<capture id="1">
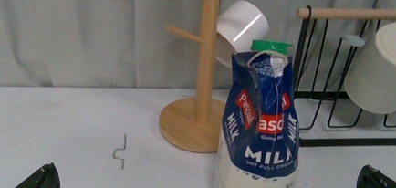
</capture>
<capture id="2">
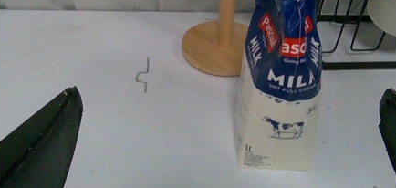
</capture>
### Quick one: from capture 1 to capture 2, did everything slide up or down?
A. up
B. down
A. up

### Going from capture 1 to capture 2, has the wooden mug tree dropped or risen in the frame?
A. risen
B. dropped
A. risen

